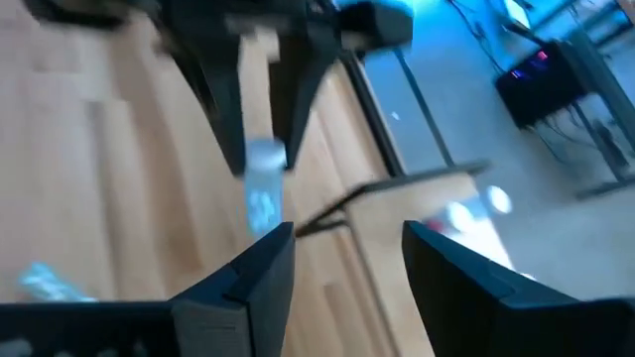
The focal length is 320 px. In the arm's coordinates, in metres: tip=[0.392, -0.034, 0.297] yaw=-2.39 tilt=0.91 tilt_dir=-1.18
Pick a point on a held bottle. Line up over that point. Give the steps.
Held bottle: pixel (265, 188)
Going straight down, the gripper lands at: (221, 308)
Error right in the image ≈ -0.018 m (measured in the arm's xy plane; from this camera angle, the point appears right of the landing spot)
Error up in the image ≈ 0.041 m
Image right, in the arm's axes = (cos(yaw), sin(yaw)) = (cos(-2.39), sin(-2.39)) = (-0.731, -0.683)
Image up, in the arm's axes = (-sin(yaw), cos(yaw)) = (0.683, -0.731)
Move = error right × image right + error up × image up = -0.018 × (-0.731, -0.683) + 0.041 × (0.683, -0.731) = (0.041, -0.018) m
New position = tip + move = (0.392, -0.034) + (0.041, -0.018) = (0.433, -0.052) m
Length of the move = √(0.041² + (-0.018)²) = 0.045 m
Already lined up (within 0.02 m)? 0.045 ≥ 0.02, so no
